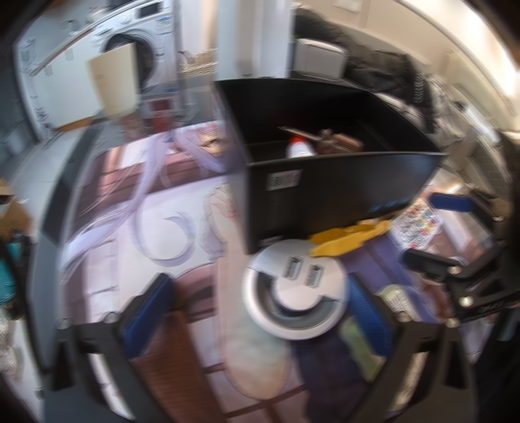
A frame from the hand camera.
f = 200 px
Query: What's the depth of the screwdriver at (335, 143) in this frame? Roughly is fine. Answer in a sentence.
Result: The screwdriver at (335, 143) sits about 0.18 m away.
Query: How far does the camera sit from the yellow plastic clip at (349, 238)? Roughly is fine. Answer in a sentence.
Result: I'd say 0.11 m.
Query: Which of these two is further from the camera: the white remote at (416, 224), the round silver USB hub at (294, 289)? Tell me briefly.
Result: Farther: the white remote
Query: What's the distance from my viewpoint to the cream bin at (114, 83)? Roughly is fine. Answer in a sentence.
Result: It's 0.20 m away.
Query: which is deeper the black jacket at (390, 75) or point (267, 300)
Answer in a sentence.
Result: I'd go with the black jacket at (390, 75).
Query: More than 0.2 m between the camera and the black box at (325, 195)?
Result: No
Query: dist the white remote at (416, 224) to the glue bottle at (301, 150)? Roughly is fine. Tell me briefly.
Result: ~0.13 m
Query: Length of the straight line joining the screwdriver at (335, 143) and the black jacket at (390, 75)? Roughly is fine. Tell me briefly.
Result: About 1.04 m, straight-line.
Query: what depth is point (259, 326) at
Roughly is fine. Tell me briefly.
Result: Somewhere near 0.10 m.
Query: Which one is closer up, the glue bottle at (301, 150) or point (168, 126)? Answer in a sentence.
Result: The glue bottle at (301, 150) is closer.
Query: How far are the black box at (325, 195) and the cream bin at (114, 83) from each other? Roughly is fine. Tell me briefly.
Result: Roughly 0.34 m.
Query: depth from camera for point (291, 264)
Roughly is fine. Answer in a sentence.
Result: The camera is 0.11 m from point (291, 264).
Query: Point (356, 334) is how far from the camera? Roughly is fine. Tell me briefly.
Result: 0.09 m, roughly.
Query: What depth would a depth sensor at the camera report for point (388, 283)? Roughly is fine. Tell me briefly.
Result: Roughly 0.12 m from the viewpoint.
